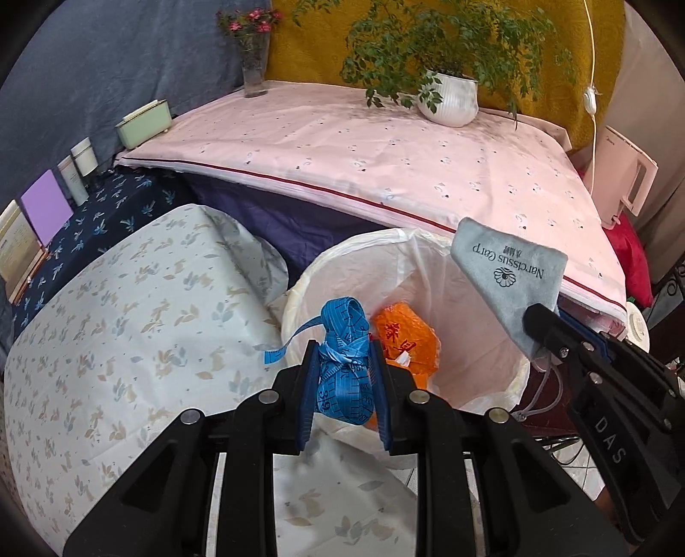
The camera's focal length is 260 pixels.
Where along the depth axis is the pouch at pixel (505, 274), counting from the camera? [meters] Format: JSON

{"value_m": 0.136}

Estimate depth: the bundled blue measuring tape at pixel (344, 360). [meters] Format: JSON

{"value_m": 0.106}

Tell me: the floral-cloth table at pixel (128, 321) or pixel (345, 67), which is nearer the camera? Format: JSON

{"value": "floral-cloth table at pixel (128, 321)"}

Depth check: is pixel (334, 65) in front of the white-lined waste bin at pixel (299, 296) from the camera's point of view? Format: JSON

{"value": false}

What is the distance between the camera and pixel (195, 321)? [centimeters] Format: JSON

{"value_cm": 25.0}

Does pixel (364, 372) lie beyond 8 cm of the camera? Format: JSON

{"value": true}

